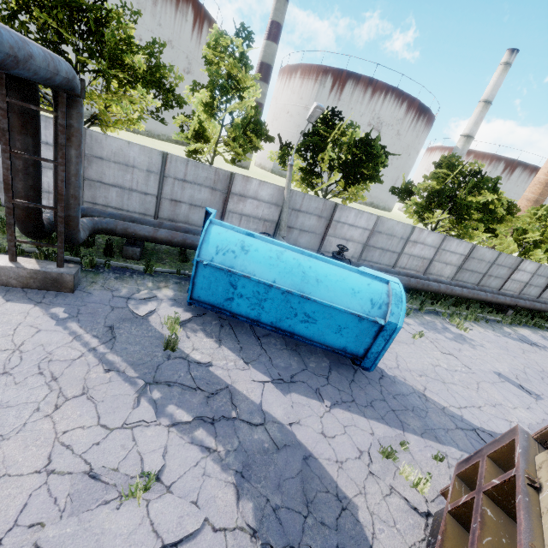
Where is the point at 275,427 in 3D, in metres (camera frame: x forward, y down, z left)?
(5.61, 3.14, -0.03)

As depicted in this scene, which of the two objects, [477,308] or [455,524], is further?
[477,308]

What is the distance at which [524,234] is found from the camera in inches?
968

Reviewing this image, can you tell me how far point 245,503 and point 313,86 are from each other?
302 ft

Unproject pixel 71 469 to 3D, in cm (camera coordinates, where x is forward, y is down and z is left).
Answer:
(400, 286, 296)

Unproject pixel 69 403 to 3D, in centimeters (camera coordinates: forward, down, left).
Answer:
(483, 229, 360)

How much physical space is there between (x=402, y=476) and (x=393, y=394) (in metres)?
2.46

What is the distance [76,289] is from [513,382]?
1553 cm

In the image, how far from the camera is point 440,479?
573 centimetres

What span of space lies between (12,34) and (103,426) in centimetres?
597

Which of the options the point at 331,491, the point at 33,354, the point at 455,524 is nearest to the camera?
the point at 455,524

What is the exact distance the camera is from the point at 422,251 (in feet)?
59.5

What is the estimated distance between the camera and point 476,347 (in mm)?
12586

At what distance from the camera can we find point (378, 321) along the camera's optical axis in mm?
6941

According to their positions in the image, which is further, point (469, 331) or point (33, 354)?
point (469, 331)

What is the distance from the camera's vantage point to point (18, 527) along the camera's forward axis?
333 centimetres

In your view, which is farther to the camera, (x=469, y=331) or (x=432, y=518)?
(x=469, y=331)

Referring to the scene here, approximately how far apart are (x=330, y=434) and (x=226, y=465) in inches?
93.0

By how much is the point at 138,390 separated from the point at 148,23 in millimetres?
77860

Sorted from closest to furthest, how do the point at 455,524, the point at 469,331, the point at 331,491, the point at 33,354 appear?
the point at 455,524
the point at 331,491
the point at 33,354
the point at 469,331

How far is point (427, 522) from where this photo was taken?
4.87 metres

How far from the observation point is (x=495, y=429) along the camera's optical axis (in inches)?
305

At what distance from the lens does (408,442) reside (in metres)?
6.01
